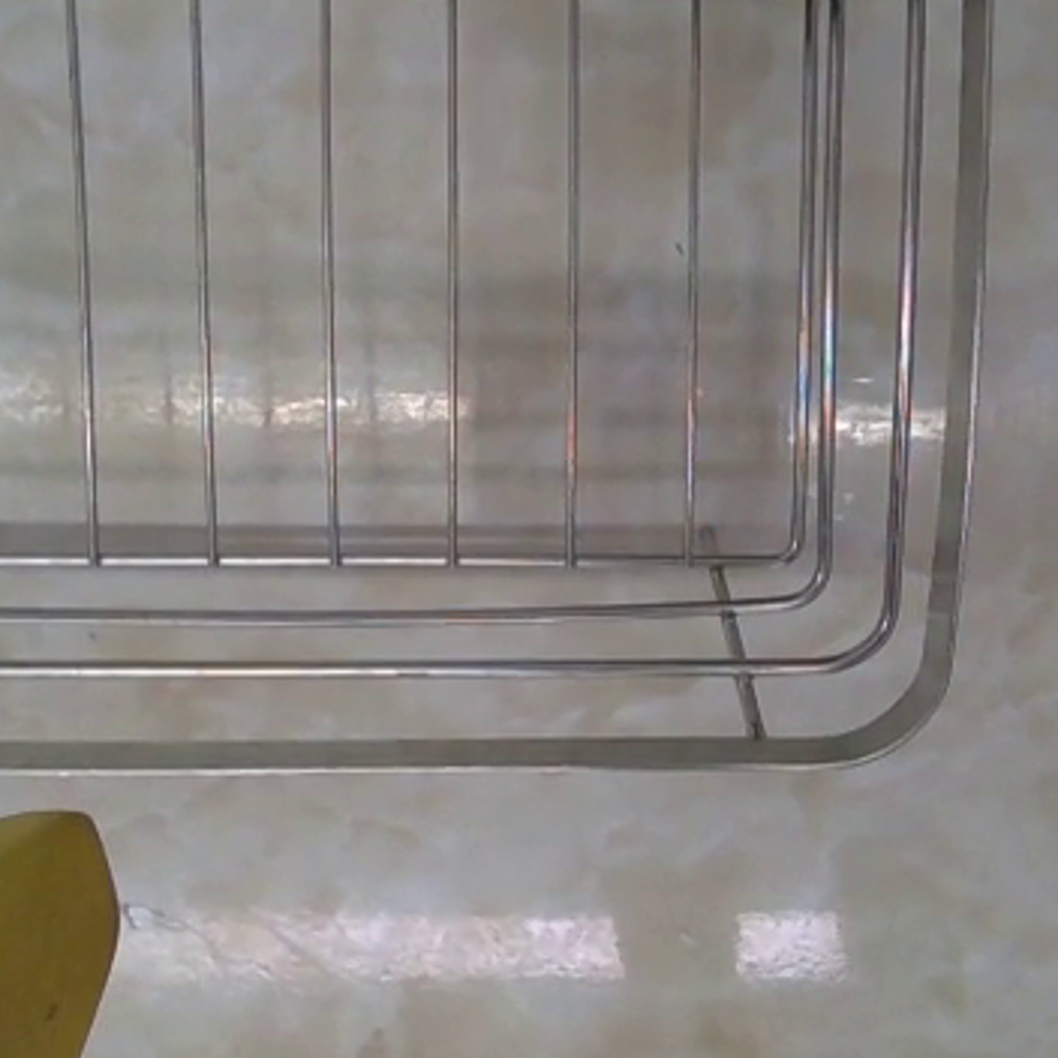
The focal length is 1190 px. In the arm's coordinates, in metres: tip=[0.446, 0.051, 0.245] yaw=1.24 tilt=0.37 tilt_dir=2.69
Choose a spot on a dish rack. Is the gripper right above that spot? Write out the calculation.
Dish rack: at (287, 353)
Where the gripper would land: (644, 479)
Gap right in the picture ≈ -0.095 m
Gap up in the picture ≈ 0.036 m
Picture right, in the arm's axes = (cos(yaw), sin(yaw)) = (cos(1.24), sin(1.24)) = (0.325, 0.946)
Picture up, in the arm's axes = (-sin(yaw), cos(yaw)) = (-0.946, 0.325)
Move = gap right * picture right + gap up * picture up = -0.095 * (0.325, 0.946) + 0.036 * (-0.946, 0.325) = (-0.065, -0.078) m
New position = tip + move = (0.446, 0.051) + (-0.065, -0.078) = (0.381, -0.027) m
Distance to move = sqrt((-0.065)^2 + (-0.078)^2) = 0.102 m
Lined up (within 0.02 m)? 0.102 >= 0.02, so no
